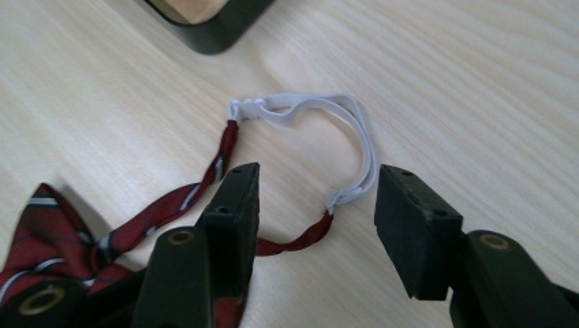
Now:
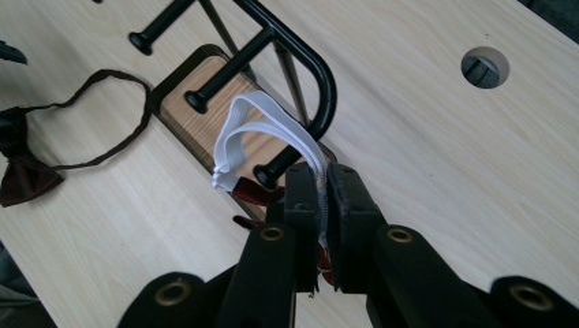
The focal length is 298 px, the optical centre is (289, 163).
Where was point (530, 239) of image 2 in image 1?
out of view
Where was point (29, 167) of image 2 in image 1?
out of view
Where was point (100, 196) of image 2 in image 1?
out of view
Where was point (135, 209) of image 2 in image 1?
out of view
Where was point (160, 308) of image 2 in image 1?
on the gripper
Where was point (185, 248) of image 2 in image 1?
[57, 105]
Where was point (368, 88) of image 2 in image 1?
out of view
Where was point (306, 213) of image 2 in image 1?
on the gripper
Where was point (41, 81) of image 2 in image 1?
out of view
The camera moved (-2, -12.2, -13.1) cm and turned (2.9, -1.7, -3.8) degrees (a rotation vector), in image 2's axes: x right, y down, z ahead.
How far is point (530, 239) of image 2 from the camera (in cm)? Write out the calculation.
Same point in image 1: out of view, so can't triangulate
Depth by eye ≈ 28.2 cm
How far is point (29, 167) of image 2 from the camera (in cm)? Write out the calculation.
Same point in image 1: out of view, so can't triangulate
Depth by eye ≈ 31.2 cm
